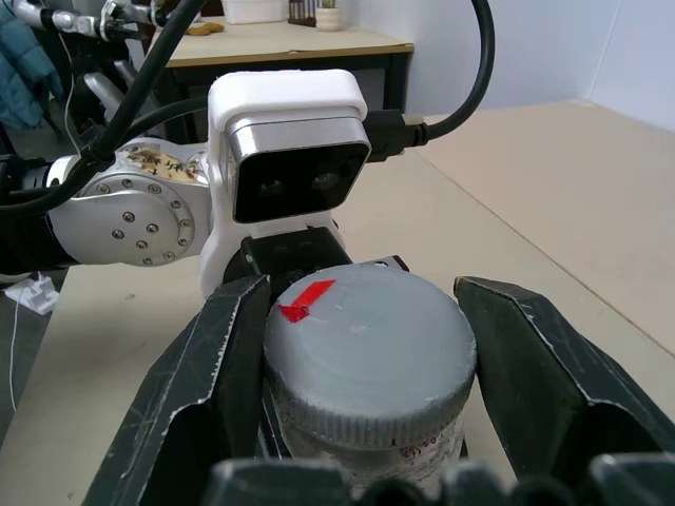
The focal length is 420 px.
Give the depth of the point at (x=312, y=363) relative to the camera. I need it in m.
The camera is 0.084 m from the point at (x=312, y=363).
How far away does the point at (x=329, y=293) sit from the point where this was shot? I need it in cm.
About 10.1 cm from the camera.
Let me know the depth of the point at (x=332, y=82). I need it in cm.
Roughly 12.9 cm.
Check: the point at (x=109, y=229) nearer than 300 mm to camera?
yes
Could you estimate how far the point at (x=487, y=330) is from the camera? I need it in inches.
Roughly 3.4 in.
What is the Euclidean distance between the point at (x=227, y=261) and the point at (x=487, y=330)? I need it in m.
Around 0.117 m, point to point.
